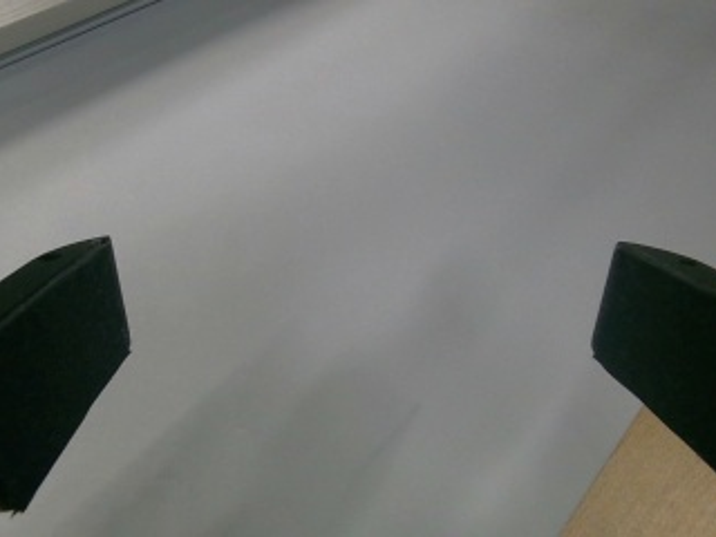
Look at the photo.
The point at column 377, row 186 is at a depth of 17.6 centimeters.
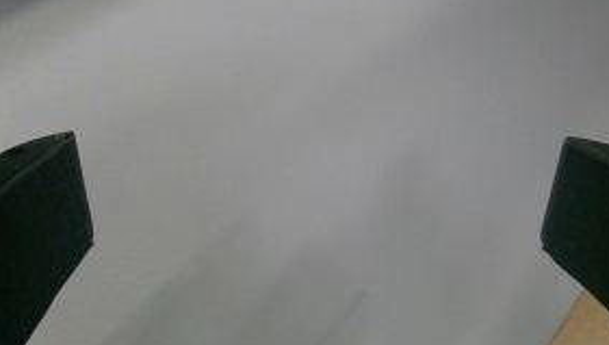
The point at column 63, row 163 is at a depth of 7.1 centimeters.
